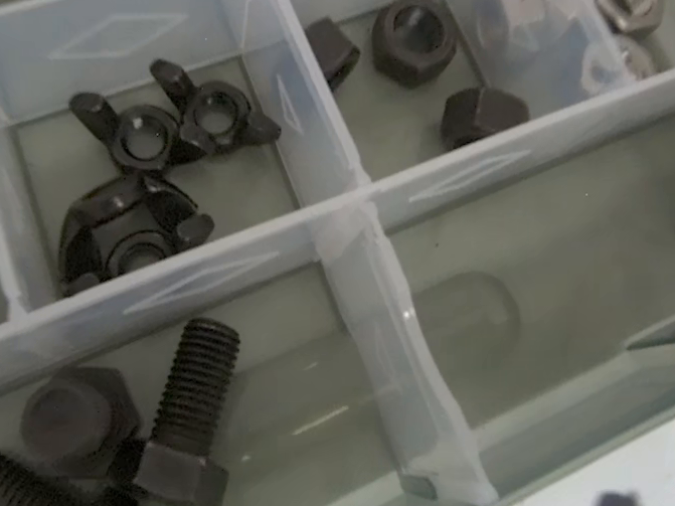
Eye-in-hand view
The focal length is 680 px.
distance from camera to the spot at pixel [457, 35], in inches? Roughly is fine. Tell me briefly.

About 8 inches from the camera.

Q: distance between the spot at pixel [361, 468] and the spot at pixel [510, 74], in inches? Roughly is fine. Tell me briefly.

About 4 inches apart.

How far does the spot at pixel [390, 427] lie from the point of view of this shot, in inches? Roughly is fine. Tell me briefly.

Maybe 7 inches.

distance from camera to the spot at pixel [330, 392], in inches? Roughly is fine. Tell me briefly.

That's 7 inches.

